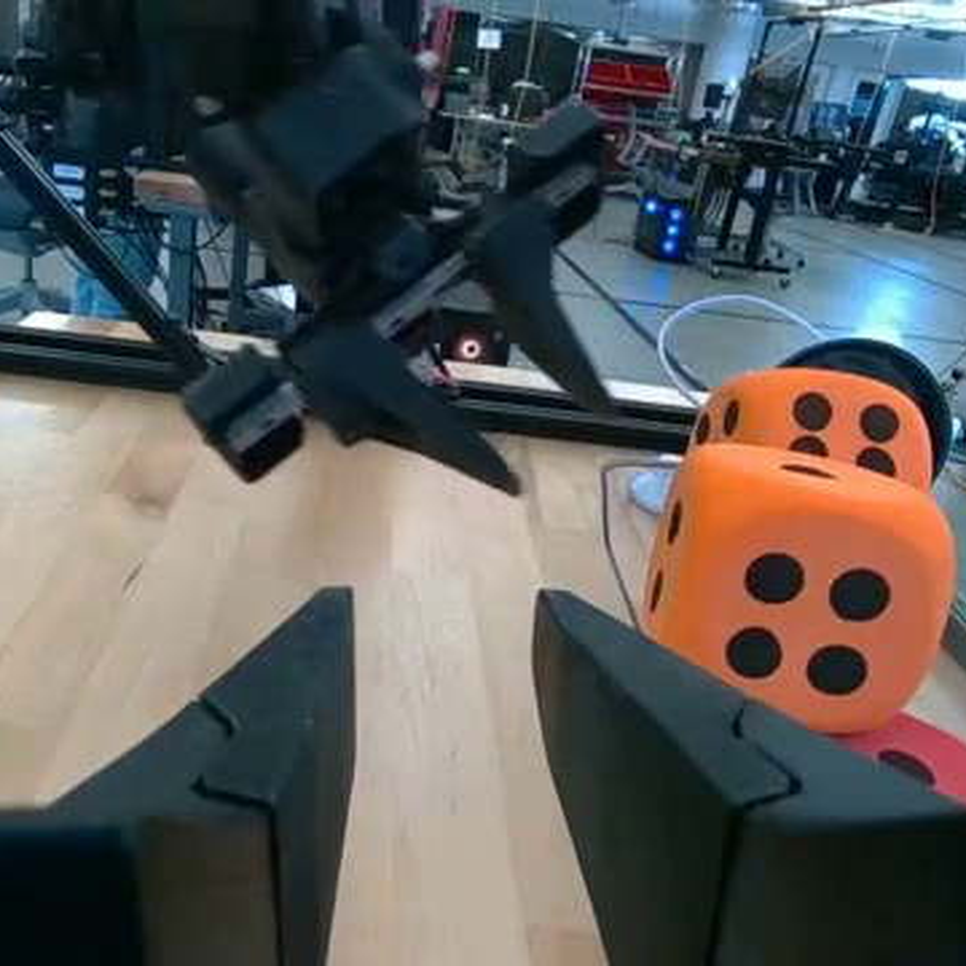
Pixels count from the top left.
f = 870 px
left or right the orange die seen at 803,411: Right.
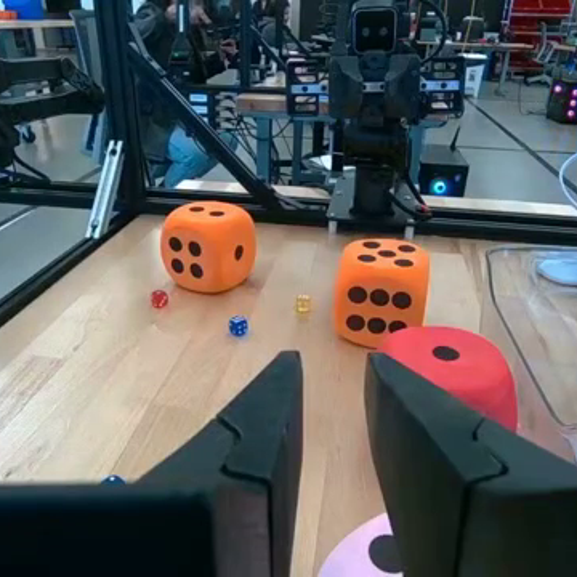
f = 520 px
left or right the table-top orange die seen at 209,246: Left.
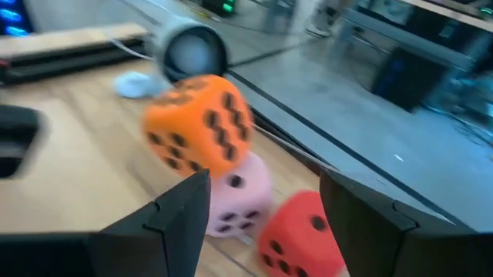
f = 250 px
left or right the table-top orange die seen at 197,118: Left.
